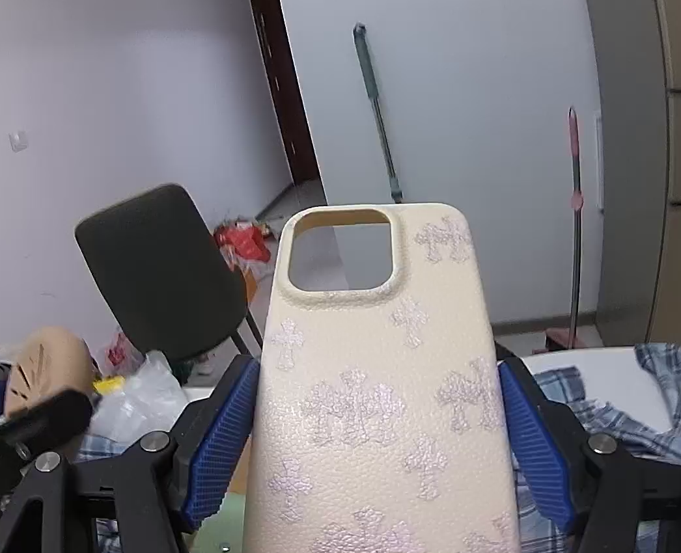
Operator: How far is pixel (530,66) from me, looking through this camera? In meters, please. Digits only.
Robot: 0.979
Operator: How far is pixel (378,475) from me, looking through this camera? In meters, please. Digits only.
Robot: 0.093
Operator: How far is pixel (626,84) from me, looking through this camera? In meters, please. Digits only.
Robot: 0.737
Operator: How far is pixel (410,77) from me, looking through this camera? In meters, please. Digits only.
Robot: 1.092
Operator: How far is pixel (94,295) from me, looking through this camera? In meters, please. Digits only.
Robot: 1.731
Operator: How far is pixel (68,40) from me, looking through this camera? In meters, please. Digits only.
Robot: 1.443
